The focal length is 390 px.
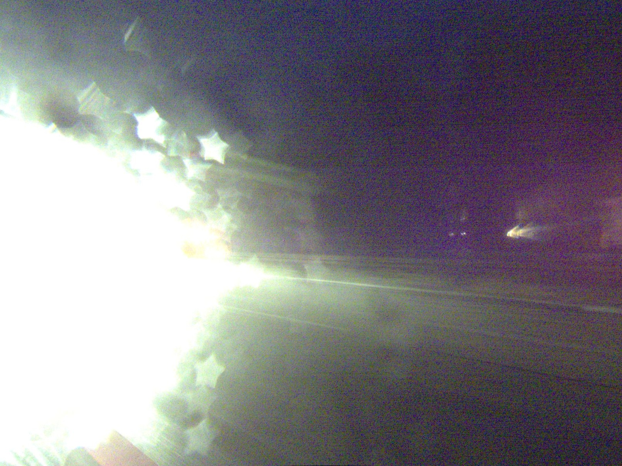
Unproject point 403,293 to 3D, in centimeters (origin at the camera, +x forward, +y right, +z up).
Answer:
(1035, 249, -160)

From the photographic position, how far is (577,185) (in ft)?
93.9

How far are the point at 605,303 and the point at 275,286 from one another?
8157mm

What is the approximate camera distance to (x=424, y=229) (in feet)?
115

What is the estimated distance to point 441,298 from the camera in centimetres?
959

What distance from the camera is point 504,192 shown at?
29322mm

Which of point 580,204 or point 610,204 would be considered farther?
point 580,204

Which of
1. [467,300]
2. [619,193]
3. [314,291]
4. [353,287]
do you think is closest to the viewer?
[467,300]

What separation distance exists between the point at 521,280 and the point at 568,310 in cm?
145

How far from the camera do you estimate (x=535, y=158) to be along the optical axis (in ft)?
109

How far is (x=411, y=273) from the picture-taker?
1114 cm

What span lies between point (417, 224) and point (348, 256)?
21177 millimetres

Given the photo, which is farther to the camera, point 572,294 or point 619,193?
point 619,193

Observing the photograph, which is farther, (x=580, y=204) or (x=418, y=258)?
(x=580, y=204)

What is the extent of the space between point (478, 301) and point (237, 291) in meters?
6.24

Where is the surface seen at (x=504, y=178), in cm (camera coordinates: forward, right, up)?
(2956, 1506, 412)

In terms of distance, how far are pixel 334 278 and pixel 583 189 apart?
25631 mm

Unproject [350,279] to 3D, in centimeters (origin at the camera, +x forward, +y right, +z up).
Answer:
(1184, 123, -139)

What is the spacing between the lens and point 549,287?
8.39 meters

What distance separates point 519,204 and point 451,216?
18.6 feet

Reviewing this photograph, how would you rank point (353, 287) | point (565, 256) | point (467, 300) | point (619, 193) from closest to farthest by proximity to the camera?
point (565, 256) → point (467, 300) → point (353, 287) → point (619, 193)

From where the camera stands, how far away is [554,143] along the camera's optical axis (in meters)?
29.8

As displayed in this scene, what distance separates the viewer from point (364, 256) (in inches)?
515
